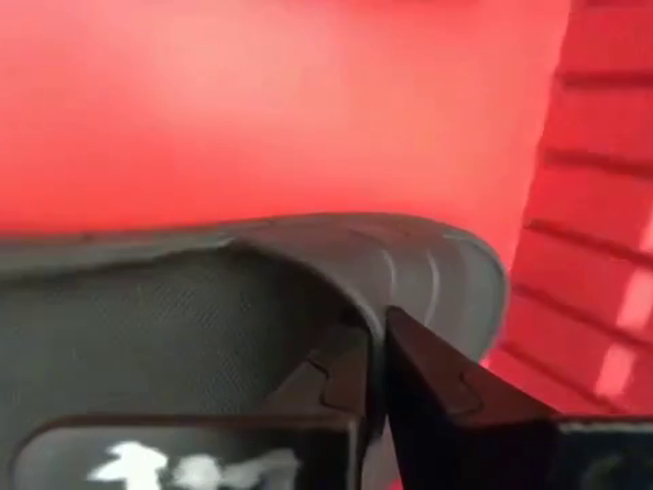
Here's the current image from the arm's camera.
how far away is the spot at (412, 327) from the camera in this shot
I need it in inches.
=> 3.5 in
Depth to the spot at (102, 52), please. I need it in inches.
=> 4.3 in
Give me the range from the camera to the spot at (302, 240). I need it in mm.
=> 117 mm
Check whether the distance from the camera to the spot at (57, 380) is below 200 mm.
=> yes
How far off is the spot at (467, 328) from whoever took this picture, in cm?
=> 16.1 cm
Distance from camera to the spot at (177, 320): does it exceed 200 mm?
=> no
